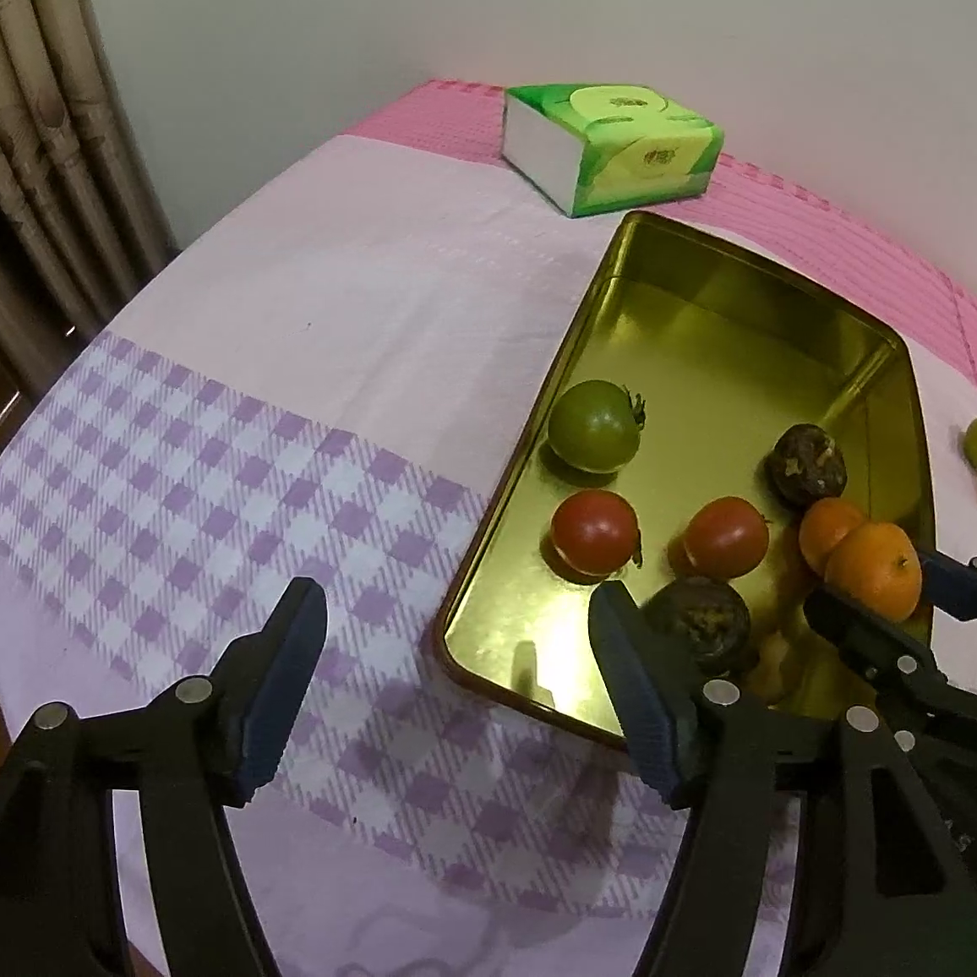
grip width for the red tomato at (x=595, y=528) (cm) = 3.1
range to the green tissue pack (cm) = 26.3
proximity winner the gold metal tray vs the red tomato at (x=595, y=528) = red tomato
